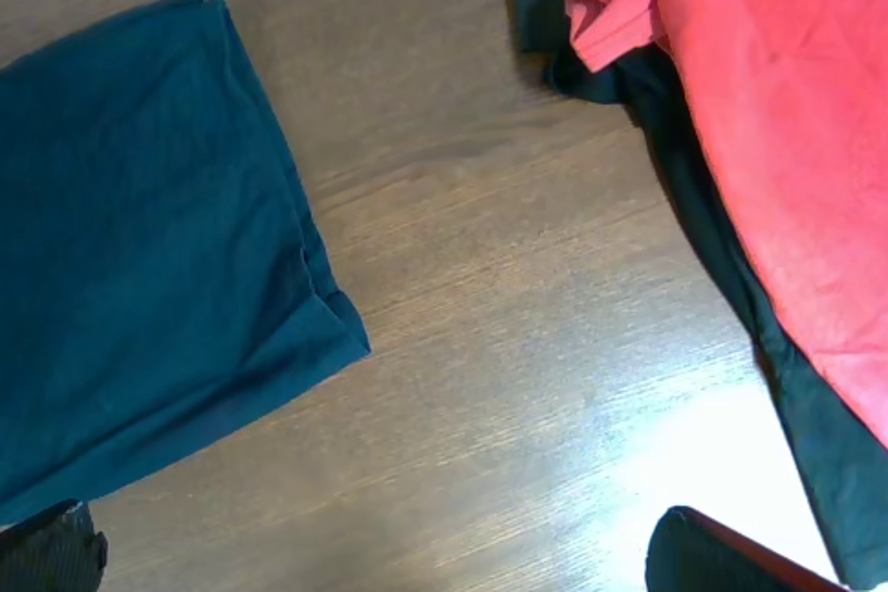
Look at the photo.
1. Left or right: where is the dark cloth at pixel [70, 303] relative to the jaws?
The answer is left.
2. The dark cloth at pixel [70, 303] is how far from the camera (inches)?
Approximately 15.4 in.
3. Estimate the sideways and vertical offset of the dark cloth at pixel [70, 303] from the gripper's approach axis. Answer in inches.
You'd move 7.9 in to the left and 3.3 in down.
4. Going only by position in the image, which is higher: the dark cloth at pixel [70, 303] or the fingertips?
The dark cloth at pixel [70, 303] is higher in the image.
